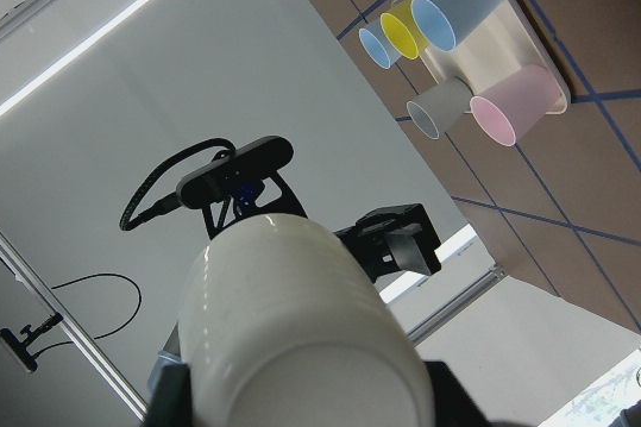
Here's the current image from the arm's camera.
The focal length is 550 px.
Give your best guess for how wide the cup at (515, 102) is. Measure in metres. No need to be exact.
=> 0.06 metres
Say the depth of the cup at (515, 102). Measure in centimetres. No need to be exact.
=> 65 centimetres
